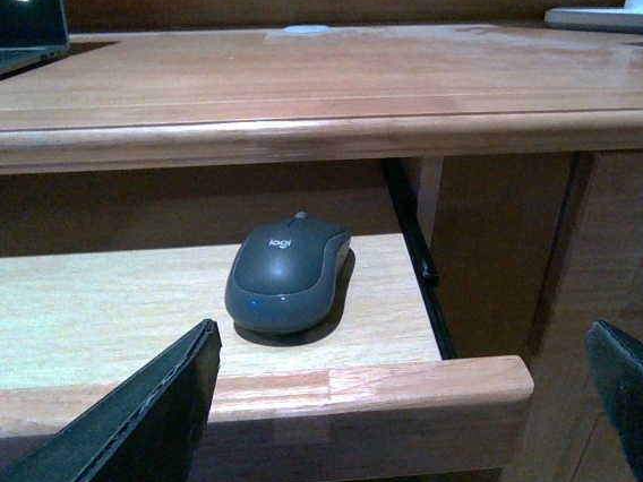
Operator: what is distance of the light wooden pull-out tray @ (x=103, y=311) to the camera
Reply in plain English.
Robot: I'd say 23.6 cm.
Operator: The light wooden pull-out tray @ (x=103, y=311) left of the gripper? Yes or no?
Robot: Yes
Operator: Does the ray from the fingers go within 4.9 cm of the mouse @ (x=285, y=277)? Yes or no?
Robot: No
Operator: The black rail @ (x=410, y=232) — how far ahead of the fingertips along the approach axis? Reply in plain English.
Robot: 18.2 cm in the pointing direction.
Operator: In this picture, the black rail @ (x=410, y=232) is left of the gripper or right? Reply in plain English.
Robot: For the black rail @ (x=410, y=232), it's right.
